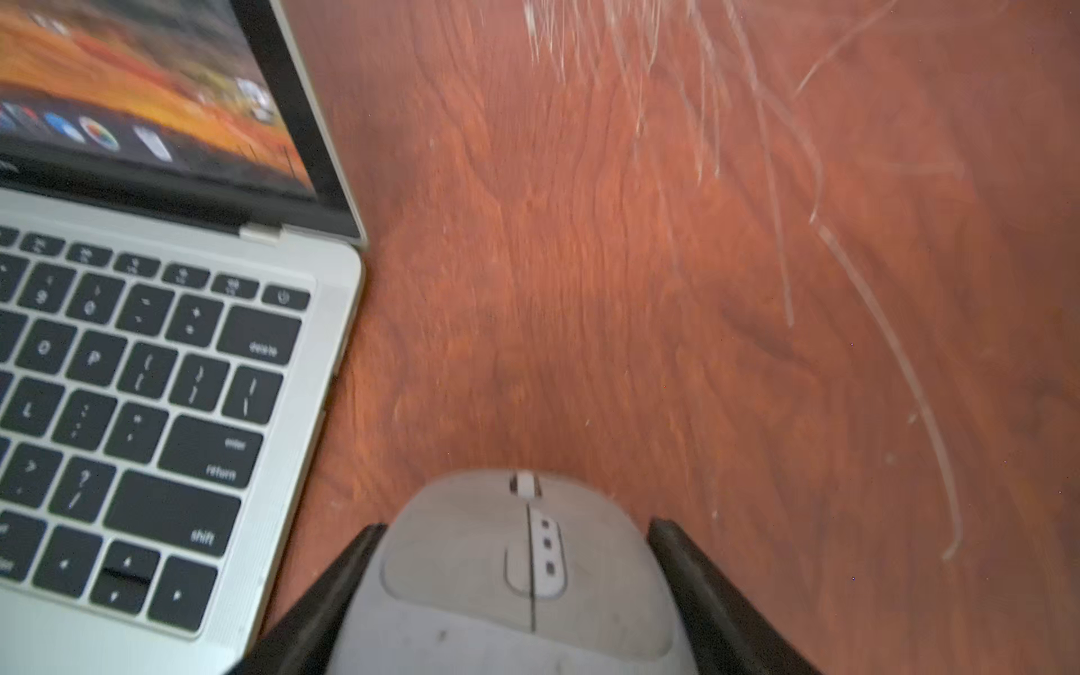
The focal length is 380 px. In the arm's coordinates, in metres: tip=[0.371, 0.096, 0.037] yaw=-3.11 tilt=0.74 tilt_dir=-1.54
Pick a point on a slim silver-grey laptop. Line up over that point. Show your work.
Slim silver-grey laptop: pixel (181, 230)
Where the gripper would land: (523, 525)
Error right in the picture ≈ -0.126 m
Error up in the picture ≈ 0.092 m
Picture right, in the arm's axes = (cos(yaw), sin(yaw)) = (cos(-3.11), sin(-3.11)) = (-1.000, -0.032)
Picture up, in the arm's axes = (-sin(yaw), cos(yaw)) = (0.032, -1.000)
Move = error right × picture right + error up × picture up = -0.126 × (-1.000, -0.032) + 0.092 × (0.032, -1.000) = (0.129, -0.088) m
New position = tip + move = (0.371, 0.096) + (0.129, -0.088) = (0.500, 0.008) m
Length of the move = √(0.129² + (-0.088)²) = 0.156 m
Already lined up (within 0.02 m)? 0.156 ≥ 0.02, so no
